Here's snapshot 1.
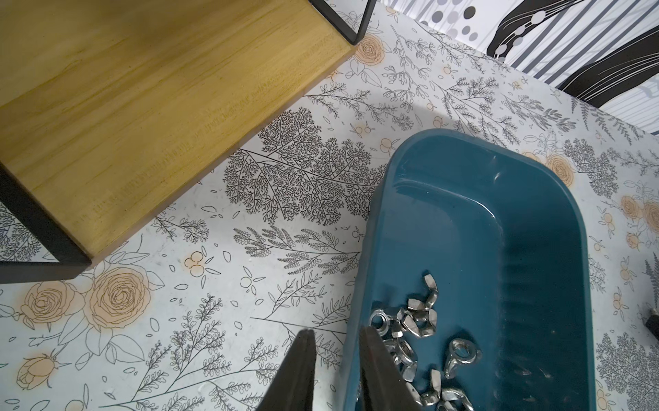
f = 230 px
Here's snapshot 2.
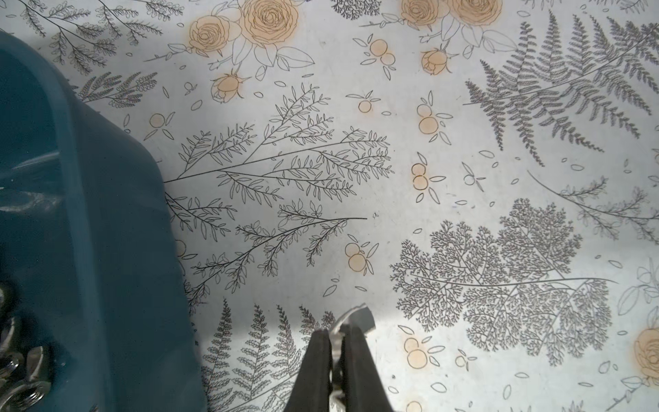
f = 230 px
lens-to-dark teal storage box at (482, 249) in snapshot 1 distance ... 0.22 meters.
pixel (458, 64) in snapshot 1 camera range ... 0.27 meters.
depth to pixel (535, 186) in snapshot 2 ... 0.14 meters.
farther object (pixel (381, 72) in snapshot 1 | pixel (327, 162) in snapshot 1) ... Pixel (381, 72) in snapshot 1.
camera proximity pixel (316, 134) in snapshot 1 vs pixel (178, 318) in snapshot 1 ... Pixel (178, 318) in snapshot 1.
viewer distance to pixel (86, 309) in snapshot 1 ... 0.16 meters.
